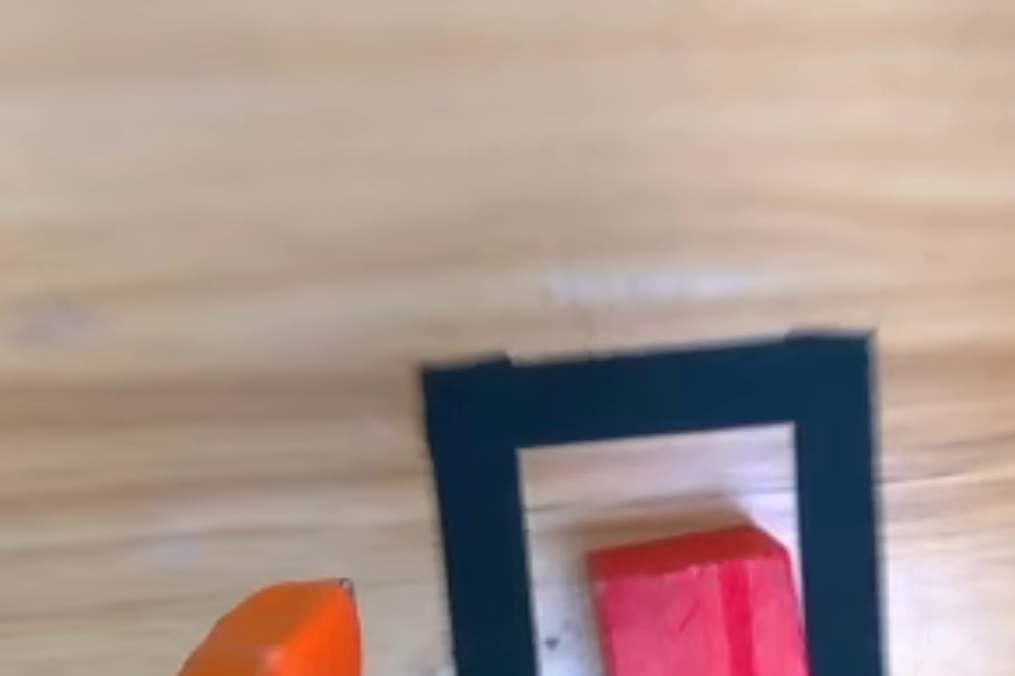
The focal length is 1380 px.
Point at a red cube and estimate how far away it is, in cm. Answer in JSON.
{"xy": [698, 649], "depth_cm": 28.3}
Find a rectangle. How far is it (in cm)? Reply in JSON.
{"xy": [838, 572], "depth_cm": 32.1}
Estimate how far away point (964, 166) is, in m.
0.310
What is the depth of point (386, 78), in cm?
29.4
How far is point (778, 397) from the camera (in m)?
0.314
